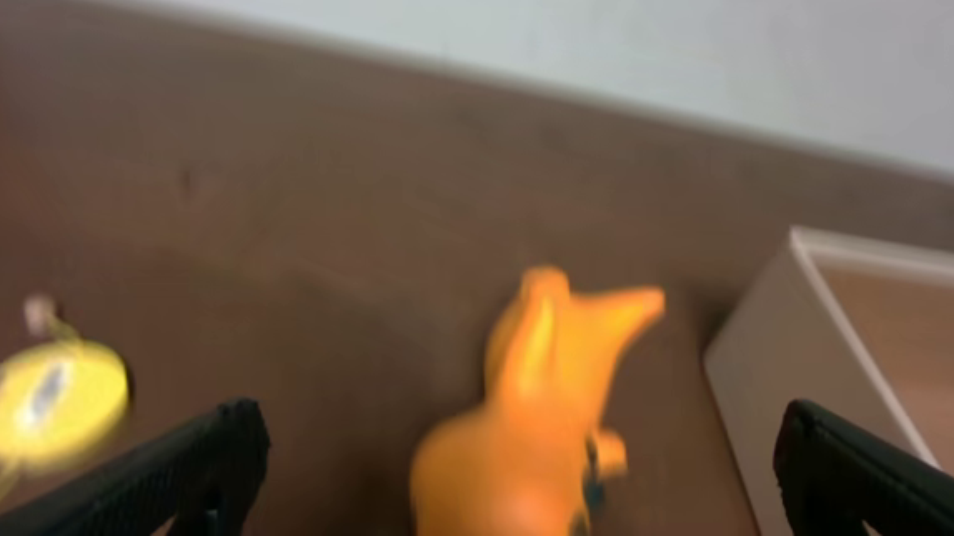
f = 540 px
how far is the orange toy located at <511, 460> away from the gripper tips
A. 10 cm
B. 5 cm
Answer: A
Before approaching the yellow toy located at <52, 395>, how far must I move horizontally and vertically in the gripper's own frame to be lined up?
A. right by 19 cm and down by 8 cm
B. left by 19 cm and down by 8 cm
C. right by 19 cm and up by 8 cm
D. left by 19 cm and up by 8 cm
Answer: B
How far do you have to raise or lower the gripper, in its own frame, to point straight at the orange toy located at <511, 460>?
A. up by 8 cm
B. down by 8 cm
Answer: B
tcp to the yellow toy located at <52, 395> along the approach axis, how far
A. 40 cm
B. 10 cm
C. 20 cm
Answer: B
